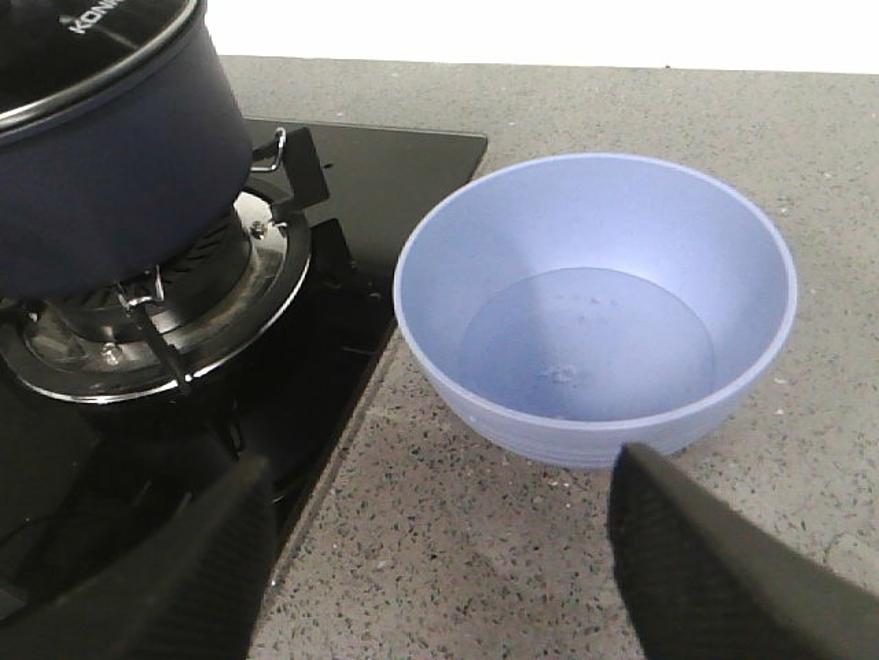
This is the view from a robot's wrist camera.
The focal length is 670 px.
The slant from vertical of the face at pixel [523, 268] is 28 deg.
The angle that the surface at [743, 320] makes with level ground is 67 deg.
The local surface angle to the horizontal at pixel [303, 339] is 2 deg.
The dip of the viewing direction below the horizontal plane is 48 deg.
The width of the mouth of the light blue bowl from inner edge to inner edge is 13.9 cm.
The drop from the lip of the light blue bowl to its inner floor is 6.5 cm.
